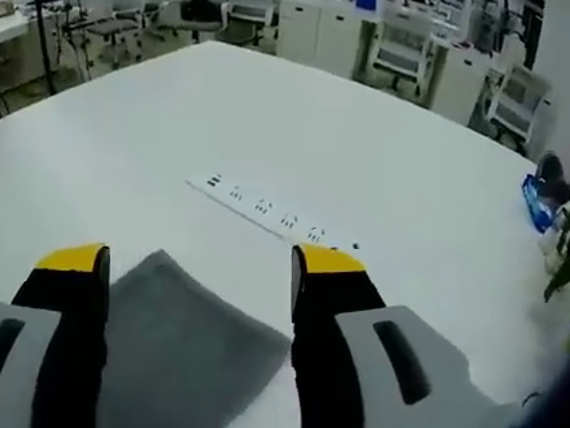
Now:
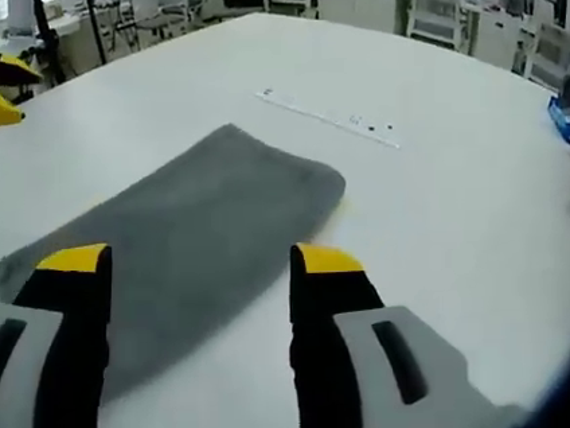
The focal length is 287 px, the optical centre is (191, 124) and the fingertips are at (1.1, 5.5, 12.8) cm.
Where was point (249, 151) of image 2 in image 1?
[183, 295]
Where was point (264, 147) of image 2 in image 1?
[200, 290]
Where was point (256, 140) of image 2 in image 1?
[191, 280]
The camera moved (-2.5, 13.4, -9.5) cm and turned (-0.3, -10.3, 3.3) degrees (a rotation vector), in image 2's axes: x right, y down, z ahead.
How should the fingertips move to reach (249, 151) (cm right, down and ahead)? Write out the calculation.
Same point in image 1: (183, 295)
Lens distortion: too large to triangulate
Depth by eye ≈ 34.9 cm
Right of the camera = (x − centre x) × depth ÷ focal length = (249 − 191) × 34.9 ÷ 287 = 7.1 cm
Down from the camera = (y − centre y) × depth ÷ focal length = (151 − 124) × 34.9 ÷ 287 = 3.3 cm
Offset = (right, down, depth) − fingertips = (7.1, 3.3, 34.9) − (1.1, 5.5, 12.8) = (6.0, -2.2, 22.1) cm
Is that point where the fingertips would close? no
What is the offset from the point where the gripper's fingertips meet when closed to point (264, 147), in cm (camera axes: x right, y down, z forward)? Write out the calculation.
Same point in image 1: (200, 290)
Lens distortion: too large to triangulate
Depth by eye ≈ 34.6 cm
Right of the camera ≈ 8.9 cm
Down from the camera ≈ 2.9 cm
Offset = (right, down, depth) − fingertips = (8.9, 2.9, 34.6) − (1.1, 5.5, 12.8) = (7.8, -2.6, 21.8) cm
Is that point where the fingertips would close? no
